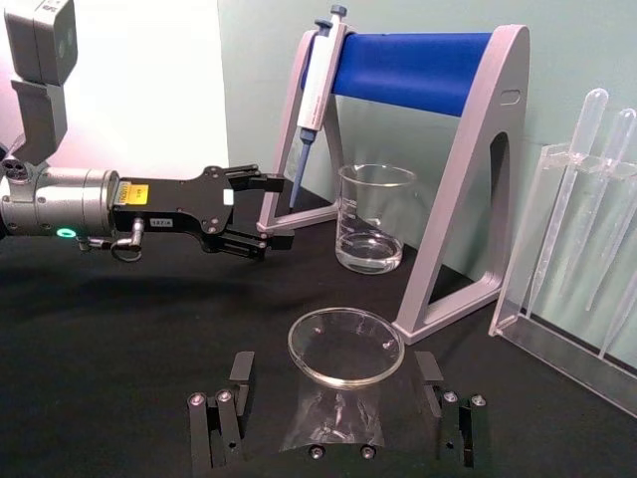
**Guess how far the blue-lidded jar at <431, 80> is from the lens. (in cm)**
Not found

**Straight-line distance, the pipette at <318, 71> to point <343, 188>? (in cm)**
14 cm

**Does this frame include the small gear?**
No

